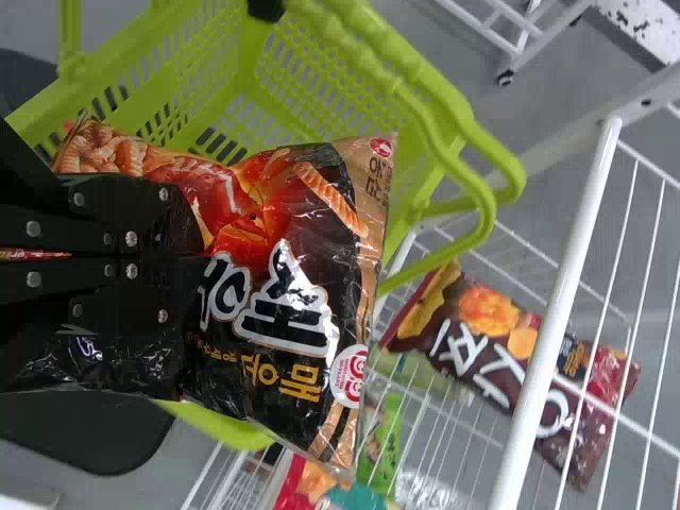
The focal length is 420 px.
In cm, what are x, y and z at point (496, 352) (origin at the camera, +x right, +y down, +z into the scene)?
(15.1, 9.9, 41.4)

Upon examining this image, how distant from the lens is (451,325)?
0.422 m

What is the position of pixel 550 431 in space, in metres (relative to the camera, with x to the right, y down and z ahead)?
(0.203, 0.177, 0.409)

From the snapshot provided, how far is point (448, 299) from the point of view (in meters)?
0.435

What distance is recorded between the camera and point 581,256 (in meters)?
0.231

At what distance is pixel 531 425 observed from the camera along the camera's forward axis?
19.2 cm

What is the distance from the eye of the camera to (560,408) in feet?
1.351

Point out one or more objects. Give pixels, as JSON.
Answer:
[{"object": "spicy shrimp crackers", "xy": [287, 213]}]

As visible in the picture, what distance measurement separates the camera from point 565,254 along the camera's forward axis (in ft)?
0.761

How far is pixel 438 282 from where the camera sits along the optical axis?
1.459ft

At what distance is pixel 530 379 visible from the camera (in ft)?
0.658

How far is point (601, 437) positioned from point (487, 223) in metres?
0.326
